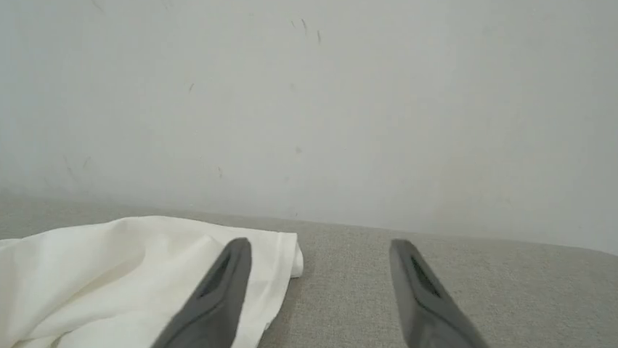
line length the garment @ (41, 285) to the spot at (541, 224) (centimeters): 59.2
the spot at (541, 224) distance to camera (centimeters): 51.6
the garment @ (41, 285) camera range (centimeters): 21.3
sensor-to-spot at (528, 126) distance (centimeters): 46.4
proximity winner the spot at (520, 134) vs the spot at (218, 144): spot at (520, 134)
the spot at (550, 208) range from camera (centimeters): 50.5
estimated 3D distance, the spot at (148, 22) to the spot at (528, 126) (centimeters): 51.6
